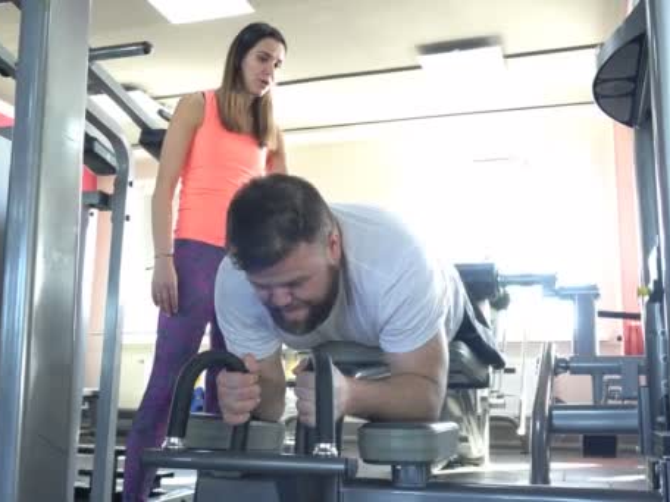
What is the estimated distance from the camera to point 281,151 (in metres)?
1.80

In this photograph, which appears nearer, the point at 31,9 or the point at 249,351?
the point at 31,9

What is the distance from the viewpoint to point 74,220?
2.73 ft

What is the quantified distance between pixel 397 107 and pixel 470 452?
287 centimetres

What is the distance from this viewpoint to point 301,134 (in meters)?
5.81

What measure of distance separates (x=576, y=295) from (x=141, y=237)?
4348 mm

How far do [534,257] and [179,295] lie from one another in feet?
13.0

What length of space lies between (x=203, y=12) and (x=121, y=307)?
2546 millimetres

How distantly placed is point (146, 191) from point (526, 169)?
313 cm

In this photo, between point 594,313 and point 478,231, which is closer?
point 594,313

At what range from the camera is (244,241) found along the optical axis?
2.87ft

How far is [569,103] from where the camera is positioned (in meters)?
5.10

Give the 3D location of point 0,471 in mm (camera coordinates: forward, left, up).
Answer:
(719, 317, -210)

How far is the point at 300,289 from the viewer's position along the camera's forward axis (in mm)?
921

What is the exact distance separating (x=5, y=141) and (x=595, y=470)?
2819 millimetres

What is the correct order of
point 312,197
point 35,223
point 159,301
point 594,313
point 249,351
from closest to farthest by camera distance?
point 35,223, point 312,197, point 249,351, point 159,301, point 594,313

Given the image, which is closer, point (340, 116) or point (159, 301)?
point (159, 301)

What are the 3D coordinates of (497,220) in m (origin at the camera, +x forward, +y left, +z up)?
(5.27, -1.15, 0.21)

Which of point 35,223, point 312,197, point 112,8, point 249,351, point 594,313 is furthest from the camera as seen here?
point 112,8

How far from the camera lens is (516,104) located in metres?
5.13

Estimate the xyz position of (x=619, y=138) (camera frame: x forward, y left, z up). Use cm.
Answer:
(491, -188, 75)

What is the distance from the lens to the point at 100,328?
591 cm

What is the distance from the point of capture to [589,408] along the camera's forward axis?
1.40 meters
